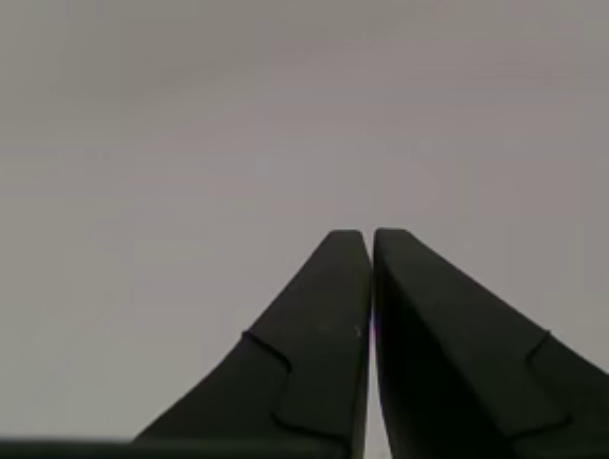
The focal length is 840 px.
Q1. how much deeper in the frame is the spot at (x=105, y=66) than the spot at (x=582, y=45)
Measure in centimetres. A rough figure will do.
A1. 7

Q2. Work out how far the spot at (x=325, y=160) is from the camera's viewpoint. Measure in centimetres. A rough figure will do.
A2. 29

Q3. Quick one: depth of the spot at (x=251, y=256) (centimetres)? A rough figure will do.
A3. 30

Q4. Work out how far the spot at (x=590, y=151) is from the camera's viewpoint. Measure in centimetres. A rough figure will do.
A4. 25

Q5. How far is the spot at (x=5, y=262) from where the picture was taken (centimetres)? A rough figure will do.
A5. 35

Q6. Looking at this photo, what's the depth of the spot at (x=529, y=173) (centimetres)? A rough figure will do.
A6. 26

